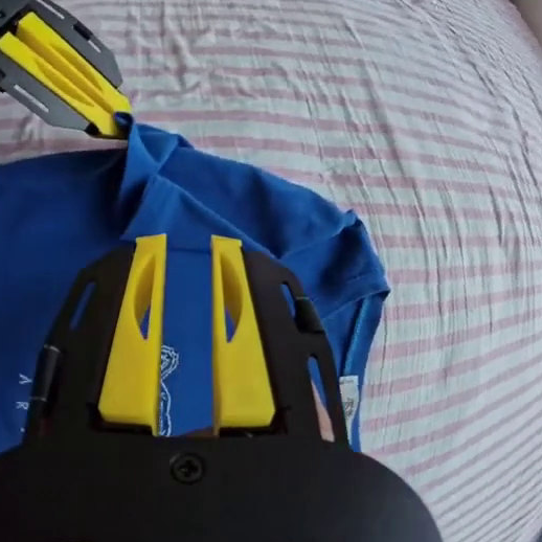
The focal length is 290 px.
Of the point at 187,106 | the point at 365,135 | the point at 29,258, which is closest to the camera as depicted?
the point at 29,258

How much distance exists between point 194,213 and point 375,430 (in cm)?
25.0

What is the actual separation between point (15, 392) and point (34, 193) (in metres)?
0.169

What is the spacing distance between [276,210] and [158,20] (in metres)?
0.282

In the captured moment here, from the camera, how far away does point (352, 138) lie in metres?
0.295

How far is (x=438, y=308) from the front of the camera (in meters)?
0.287

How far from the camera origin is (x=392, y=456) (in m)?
0.255

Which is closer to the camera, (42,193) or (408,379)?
(42,193)

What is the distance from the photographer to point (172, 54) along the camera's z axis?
0.249 metres

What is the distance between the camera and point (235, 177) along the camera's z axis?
223 millimetres

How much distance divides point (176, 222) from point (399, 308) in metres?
0.213

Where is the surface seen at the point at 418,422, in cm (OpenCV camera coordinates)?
(15.6, 15.0, 26.7)

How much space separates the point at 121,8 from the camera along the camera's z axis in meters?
0.238

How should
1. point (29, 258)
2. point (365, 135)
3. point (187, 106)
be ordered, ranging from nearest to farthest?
point (29, 258)
point (187, 106)
point (365, 135)

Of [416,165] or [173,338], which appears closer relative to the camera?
[173,338]

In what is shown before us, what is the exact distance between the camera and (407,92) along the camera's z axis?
1.084ft

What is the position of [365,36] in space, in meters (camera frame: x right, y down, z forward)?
(0.158, -0.318, 0.331)

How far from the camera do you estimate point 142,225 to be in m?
0.193

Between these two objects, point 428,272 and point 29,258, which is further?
point 428,272

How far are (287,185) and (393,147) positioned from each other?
0.161 m

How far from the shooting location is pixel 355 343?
0.249 meters

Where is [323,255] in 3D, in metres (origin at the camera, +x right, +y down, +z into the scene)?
(0.045, -0.012, 0.250)

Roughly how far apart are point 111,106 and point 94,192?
7.6 cm
